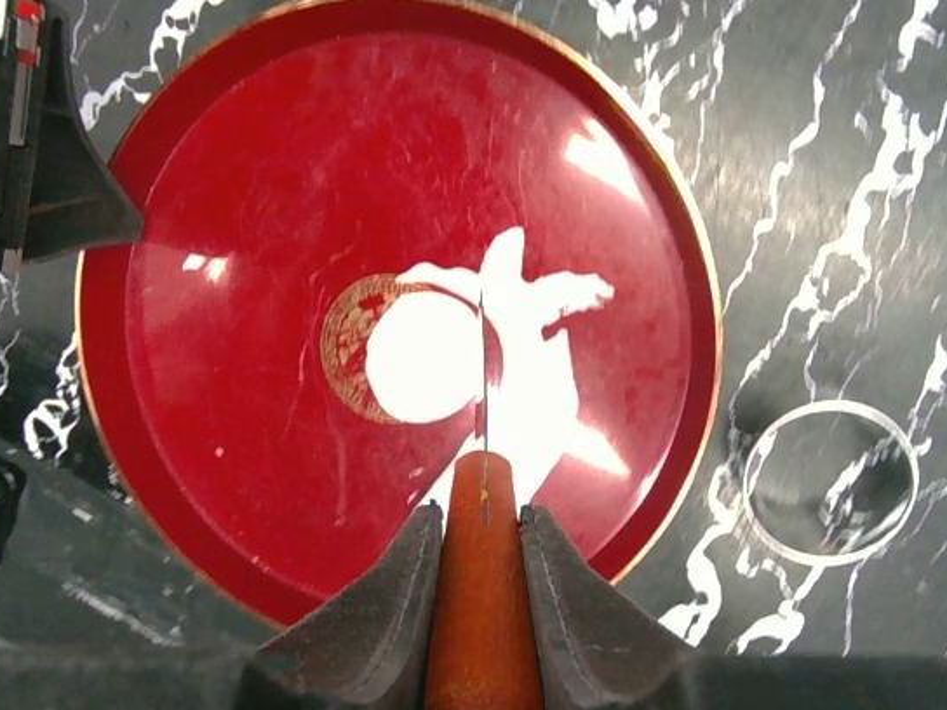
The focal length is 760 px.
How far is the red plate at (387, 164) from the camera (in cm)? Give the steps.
Actual size ≈ 30.1 cm
Edge pixels: (80, 344), (708, 256)
Size in pixels = √((708 − 80)² + (344 − 256)²) = 634 px
Depth = focal length × actual size ÷ size in pixels = 760 × 30.1 ÷ 634 = 36.1 cm
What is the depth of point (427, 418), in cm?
36.7
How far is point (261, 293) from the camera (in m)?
0.367
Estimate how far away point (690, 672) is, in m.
0.035
